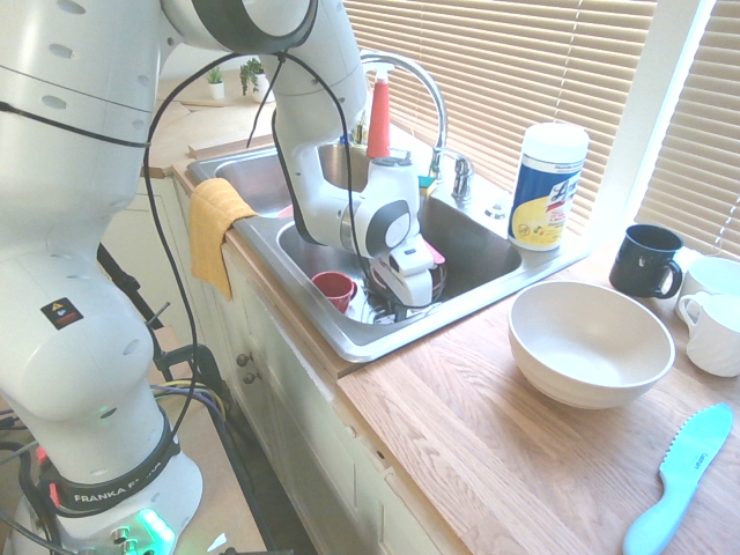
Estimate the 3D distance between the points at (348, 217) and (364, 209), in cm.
2.8
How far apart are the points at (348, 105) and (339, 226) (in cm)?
21.3
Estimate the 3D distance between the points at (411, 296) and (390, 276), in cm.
9.1
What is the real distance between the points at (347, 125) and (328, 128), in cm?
2.3
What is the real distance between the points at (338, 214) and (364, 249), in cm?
6.7
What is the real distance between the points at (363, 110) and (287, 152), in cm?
13.1
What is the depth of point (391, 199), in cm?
69.3
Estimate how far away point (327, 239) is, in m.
0.714
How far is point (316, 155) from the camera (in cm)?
66.9
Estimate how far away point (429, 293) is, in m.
0.787
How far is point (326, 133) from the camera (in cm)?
53.3
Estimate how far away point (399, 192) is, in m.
0.709
